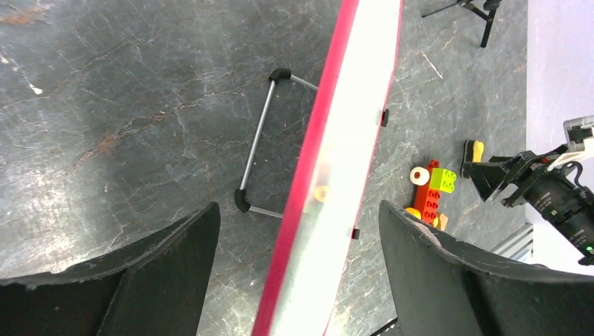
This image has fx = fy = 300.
**Question:** Need depth of the point at <524, 59> from the camera. Tell me briefly.
**Answer:** About 675 mm from the camera.

**Question:** Say the depth of the point at <196, 187>. Tell me briefly.
**Answer:** 290 mm or so.

**Question:** how much further back is the point at <555, 241> compared to the point at <459, 212>
Tell me briefly.
**Answer:** Around 171 mm, I think.

**Question:** Is the distance from the camera to the point at <474, 305> smaller than the distance from the camera to the point at <40, 208>? Reply YES or NO.
**Answer:** YES

**Question:** The point at <14, 113> — depth? Tell me briefly.
**Answer:** Looks like 214 mm.

**Question:** How far from the point at <14, 113> is the point at <196, 187>? Answer in a sentence.
**Answer:** That's roughly 141 mm.

